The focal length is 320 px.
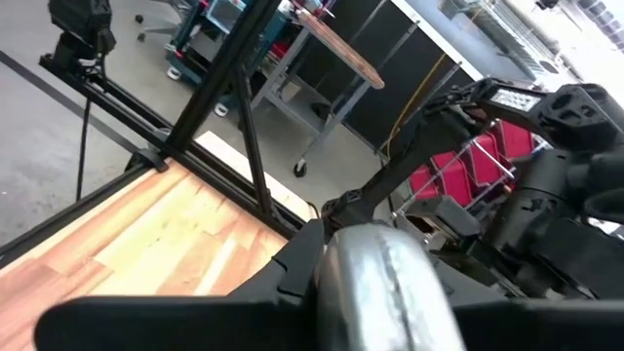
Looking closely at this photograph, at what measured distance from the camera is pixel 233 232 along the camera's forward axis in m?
0.589

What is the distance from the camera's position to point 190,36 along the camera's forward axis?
2393 mm

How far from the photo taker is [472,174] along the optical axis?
2922 millimetres

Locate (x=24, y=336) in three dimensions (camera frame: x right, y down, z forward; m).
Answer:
(-0.277, 0.153, 0.301)

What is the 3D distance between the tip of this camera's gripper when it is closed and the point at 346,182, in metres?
3.107

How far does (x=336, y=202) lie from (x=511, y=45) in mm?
4890

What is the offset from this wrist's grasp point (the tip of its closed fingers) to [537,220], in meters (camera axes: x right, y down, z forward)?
(0.169, 0.016, 0.141)

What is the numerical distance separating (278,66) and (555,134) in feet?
7.435

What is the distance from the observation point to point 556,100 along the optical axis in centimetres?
30.0

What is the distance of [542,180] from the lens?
0.264m

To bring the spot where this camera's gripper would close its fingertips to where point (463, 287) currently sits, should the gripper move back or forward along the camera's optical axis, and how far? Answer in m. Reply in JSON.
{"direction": "back", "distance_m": 0.047}

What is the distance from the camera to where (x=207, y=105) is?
57.7 centimetres

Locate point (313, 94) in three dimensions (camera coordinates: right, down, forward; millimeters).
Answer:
(0, -877, 3313)

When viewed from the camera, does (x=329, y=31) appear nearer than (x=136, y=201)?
No

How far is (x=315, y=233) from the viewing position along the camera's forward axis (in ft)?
0.301

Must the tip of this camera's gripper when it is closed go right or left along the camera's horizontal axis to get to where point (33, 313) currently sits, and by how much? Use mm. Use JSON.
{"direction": "left", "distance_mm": 295}

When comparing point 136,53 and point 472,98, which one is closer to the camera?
point 472,98

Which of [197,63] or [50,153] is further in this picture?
[197,63]

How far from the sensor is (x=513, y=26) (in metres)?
4.157

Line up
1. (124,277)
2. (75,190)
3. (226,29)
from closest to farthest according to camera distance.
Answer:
(124,277) < (75,190) < (226,29)

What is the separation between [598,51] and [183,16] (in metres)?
4.871

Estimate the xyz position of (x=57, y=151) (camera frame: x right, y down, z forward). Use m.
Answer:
(-1.087, -0.110, 1.322)

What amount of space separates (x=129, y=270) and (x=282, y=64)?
2129mm

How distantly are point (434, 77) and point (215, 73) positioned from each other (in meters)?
4.487

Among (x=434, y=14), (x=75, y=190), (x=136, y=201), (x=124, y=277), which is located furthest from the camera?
(x=434, y=14)

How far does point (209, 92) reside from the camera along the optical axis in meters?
0.563

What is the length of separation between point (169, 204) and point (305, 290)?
538 millimetres
